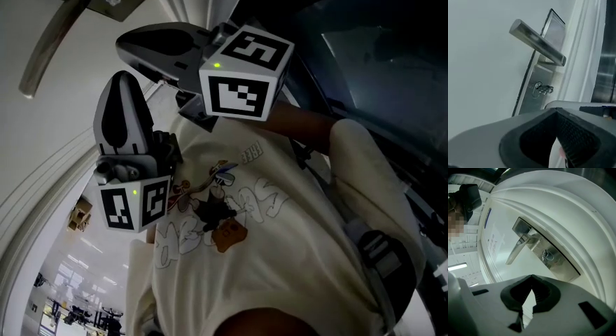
**In this picture, how far from the camera is pixel 548,98?**
26.6 cm

**So how far away from us is pixel 611,23 in this picture?**
44.6 cm

**Which is at a greater distance from the camera, pixel 609,127 or pixel 561,80?**
pixel 561,80

**How big is the depth gap between pixel 587,33 and pixel 480,89?**
9.4 cm

**Distance between pixel 548,98 and pixel 609,127 please**
20.3 cm

**Pixel 460,79 — depth?**
15.0 cm

**How far off is pixel 587,33 from pixel 480,89?**
33.4 cm

